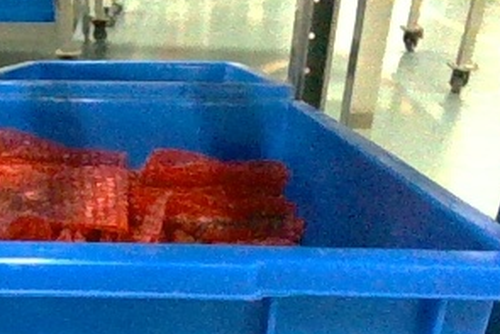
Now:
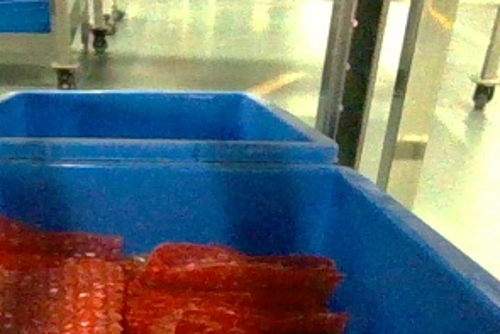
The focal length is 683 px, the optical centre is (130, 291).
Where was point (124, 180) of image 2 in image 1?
[128, 111]
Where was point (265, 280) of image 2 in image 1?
[233, 177]
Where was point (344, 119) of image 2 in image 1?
[309, 78]
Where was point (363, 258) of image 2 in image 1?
[305, 159]
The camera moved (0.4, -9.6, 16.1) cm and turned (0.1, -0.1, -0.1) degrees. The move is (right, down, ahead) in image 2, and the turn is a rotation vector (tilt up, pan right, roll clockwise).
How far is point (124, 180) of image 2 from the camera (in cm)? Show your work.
In image 1: (128, 111)
Lens distortion: small
Corrected for the turn = (128, 111) rotated by (-0.1, 0.1, 0.1) degrees = (130, 112)
Shift in y = 112 − 180 = -68 px
Pixels from centre = 112 − 291 = -179 px
Depth = (focal length × move down − pixels from centre × move ahead) / shift = (683 × (-9.6) − (-179) × 16.1) / (-68) = (-6556.8 − (-2881.9)) / (-68) = -3674.9 / (-68) = 54.0 cm
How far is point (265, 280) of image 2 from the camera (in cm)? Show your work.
In image 1: (233, 177)
Lens distortion: small
Corrected for the turn = (233, 177) rotated by (-0.1, 0.1, 0.1) degrees = (234, 178)
Shift in y = 178 − 280 = -102 px
Pixels from centre = 178 − 291 = -113 px
Depth = (focal length × move down − pixels from centre × move ahead) / shift = (683 × (-9.6) − (-113) × 16.1) / (-102) = (-6556.8 − (-1819.3)) / (-102) = -4737.5 / (-102) = 46.4 cm
